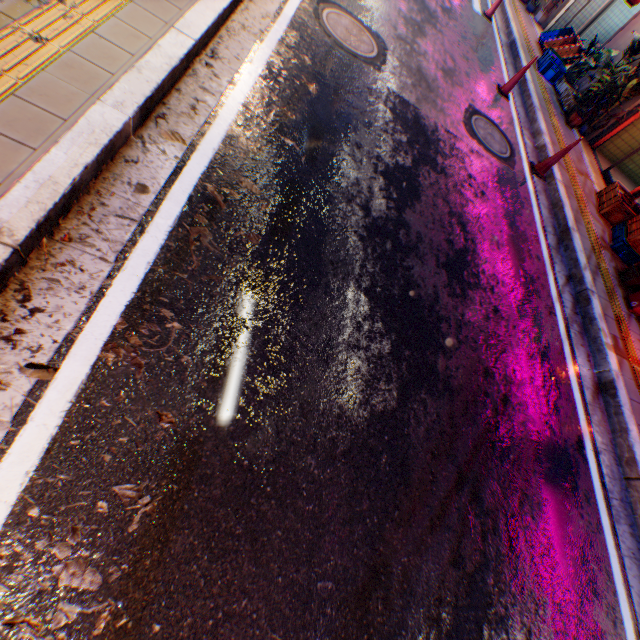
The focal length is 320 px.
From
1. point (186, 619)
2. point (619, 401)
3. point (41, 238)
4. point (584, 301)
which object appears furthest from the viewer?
point (584, 301)

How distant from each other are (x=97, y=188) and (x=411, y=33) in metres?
7.37

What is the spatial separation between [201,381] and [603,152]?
39.8 ft

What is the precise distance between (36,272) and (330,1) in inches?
254

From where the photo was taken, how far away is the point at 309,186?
3.42 meters

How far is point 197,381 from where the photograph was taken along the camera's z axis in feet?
7.13

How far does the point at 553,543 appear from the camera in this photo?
3.03 meters

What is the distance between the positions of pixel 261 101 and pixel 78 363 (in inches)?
130

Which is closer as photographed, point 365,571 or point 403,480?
point 365,571

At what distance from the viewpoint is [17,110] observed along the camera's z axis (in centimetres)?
212

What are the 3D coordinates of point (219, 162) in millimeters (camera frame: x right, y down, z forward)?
(-940, -1473, 2992)

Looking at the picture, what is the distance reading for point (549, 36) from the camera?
10922mm

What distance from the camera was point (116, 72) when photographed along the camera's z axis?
2.60 metres

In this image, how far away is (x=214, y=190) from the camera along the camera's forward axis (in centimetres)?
284

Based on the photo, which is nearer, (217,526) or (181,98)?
(217,526)

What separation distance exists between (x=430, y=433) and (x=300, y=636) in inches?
67.4

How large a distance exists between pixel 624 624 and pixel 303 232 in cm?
483

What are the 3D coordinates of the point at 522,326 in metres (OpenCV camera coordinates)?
(2.67, 0.09, 4.22)

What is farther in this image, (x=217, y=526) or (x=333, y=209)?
(x=333, y=209)

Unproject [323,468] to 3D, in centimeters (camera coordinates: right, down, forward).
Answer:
(3, 108, 233)

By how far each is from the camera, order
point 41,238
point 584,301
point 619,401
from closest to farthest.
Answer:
point 41,238
point 619,401
point 584,301

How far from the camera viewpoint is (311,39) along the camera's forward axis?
4.64 m

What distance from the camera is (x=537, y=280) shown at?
16.1 ft
